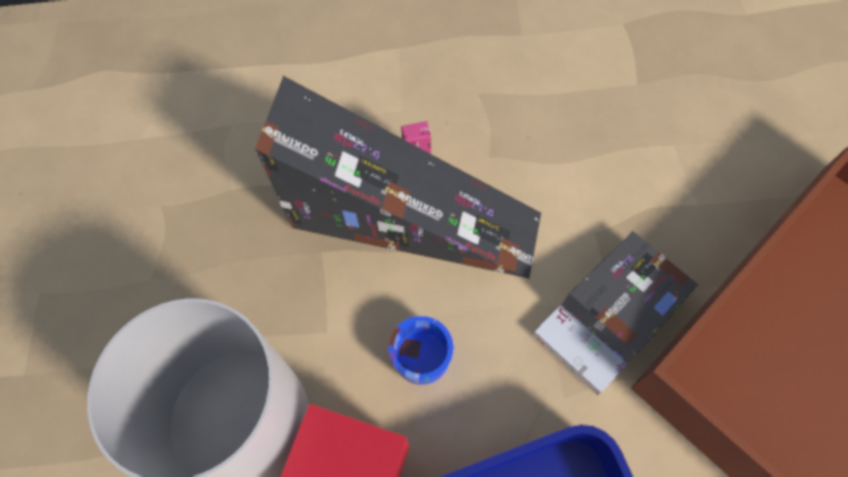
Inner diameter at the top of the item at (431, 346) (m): 0.03 meters
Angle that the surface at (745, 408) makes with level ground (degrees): 0°
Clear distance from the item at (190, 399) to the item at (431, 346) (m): 0.06 meters
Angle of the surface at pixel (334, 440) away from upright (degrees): 90°
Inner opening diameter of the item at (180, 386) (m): 0.08 meters
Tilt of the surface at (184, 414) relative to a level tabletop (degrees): 0°
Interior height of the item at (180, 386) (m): 0.10 meters
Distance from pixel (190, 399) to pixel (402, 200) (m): 0.18 meters
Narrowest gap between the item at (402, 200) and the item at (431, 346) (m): 0.05 meters
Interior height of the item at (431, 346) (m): 0.02 meters
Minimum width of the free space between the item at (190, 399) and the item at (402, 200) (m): 0.09 meters
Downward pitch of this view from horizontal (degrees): 67°
